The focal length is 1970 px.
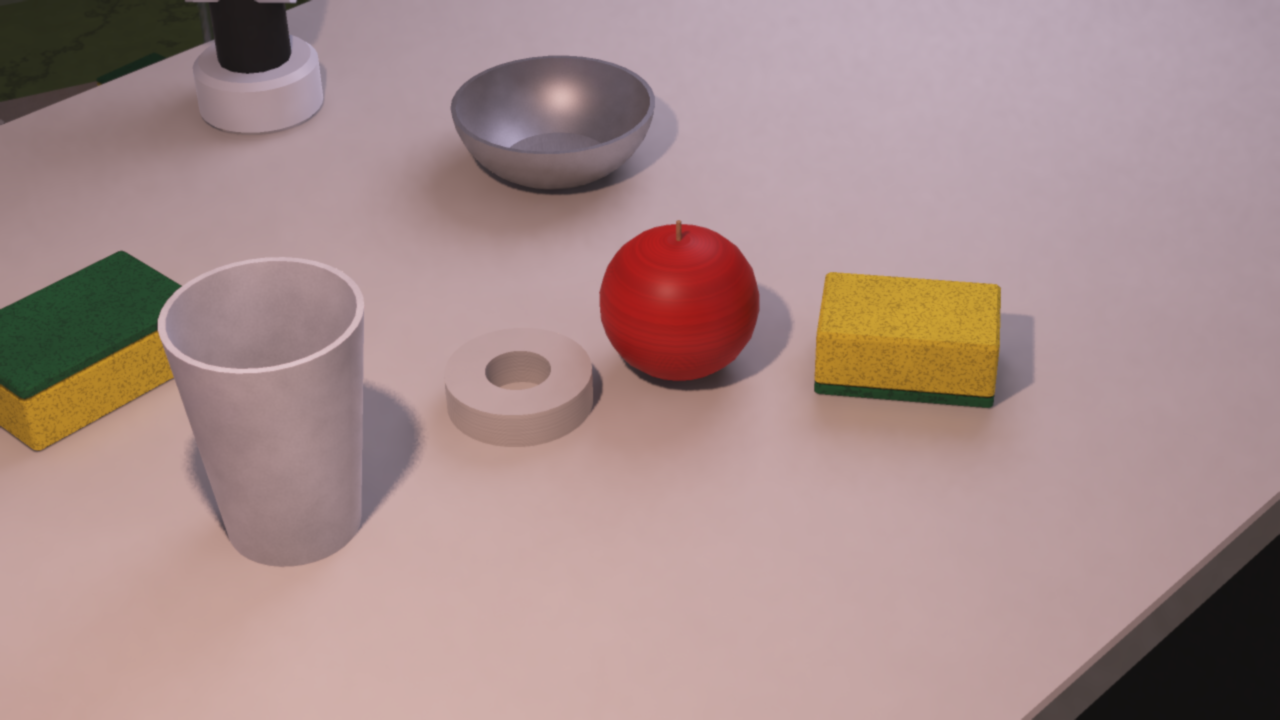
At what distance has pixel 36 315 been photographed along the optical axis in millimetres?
959

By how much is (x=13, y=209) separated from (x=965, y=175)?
1.774 feet

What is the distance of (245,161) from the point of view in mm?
1151

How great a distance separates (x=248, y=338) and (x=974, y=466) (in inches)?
13.22

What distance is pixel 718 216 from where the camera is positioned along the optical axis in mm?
1093

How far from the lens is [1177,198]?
3.608ft

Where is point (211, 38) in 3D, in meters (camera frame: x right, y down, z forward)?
(-0.672, -0.504, 3.086)

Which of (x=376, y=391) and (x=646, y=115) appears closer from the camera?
(x=376, y=391)

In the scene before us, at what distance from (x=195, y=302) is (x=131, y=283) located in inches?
6.00

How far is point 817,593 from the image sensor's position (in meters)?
0.844

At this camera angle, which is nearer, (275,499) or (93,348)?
(275,499)

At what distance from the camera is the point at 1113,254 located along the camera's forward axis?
1055mm

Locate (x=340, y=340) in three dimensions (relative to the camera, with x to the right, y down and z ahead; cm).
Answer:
(-12.2, -0.8, 80.3)

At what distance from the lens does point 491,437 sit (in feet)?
3.046

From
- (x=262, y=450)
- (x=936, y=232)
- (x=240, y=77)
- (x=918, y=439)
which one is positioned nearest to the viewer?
(x=262, y=450)

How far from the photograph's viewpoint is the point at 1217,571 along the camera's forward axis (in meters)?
0.872

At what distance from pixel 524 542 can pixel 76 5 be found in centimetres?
268.4

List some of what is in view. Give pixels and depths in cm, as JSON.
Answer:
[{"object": "sponge", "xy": [81, 348], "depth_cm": 93.6}, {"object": "bowl", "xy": [553, 119], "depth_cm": 116.6}]
